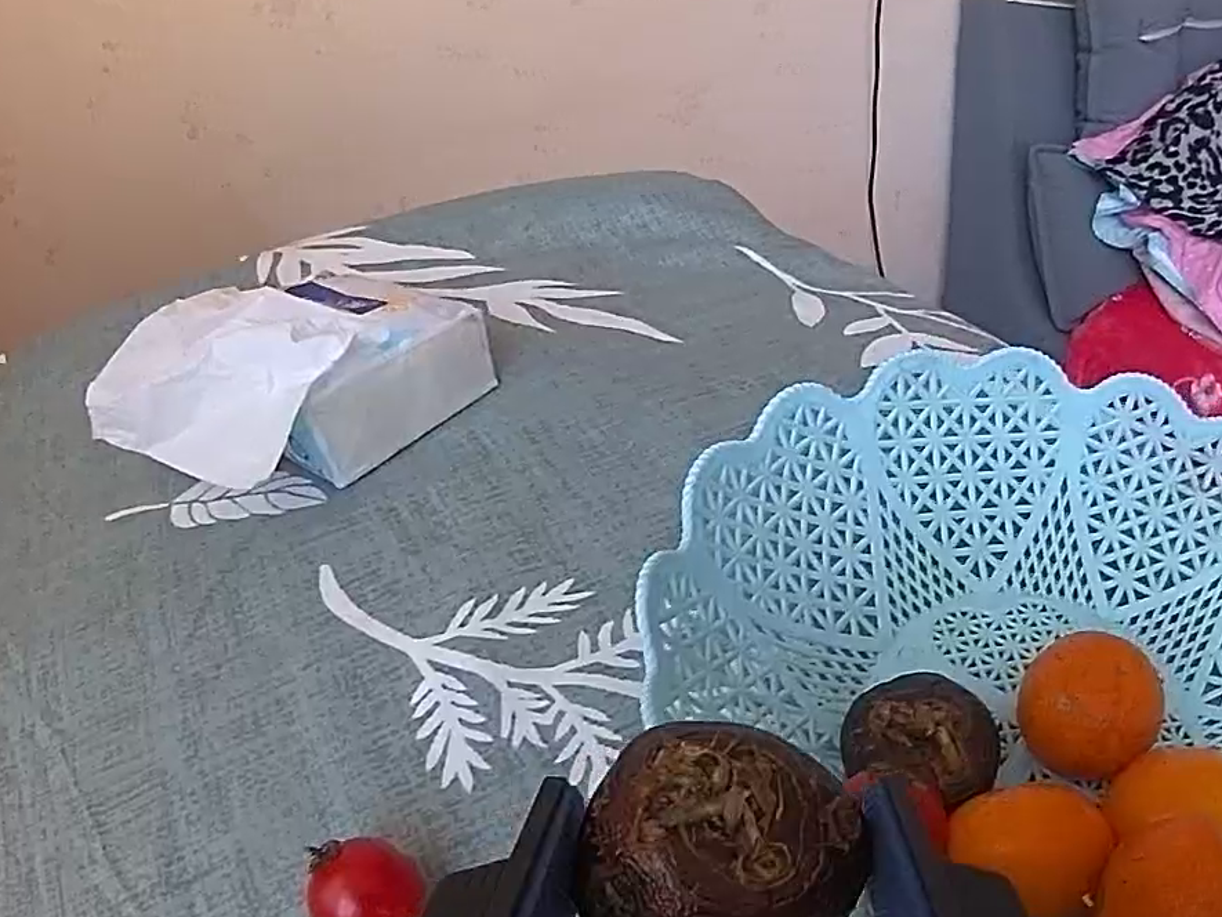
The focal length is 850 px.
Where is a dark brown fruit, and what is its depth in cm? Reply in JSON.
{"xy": [720, 856], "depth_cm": 10.3}
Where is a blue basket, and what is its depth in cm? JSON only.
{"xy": [957, 514], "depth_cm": 26.8}
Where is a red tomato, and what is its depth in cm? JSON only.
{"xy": [367, 888], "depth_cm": 17.2}
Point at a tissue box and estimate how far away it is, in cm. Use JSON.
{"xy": [421, 358], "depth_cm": 31.9}
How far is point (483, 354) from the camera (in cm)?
34.7
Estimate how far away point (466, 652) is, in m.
0.252
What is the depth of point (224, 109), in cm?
76.6
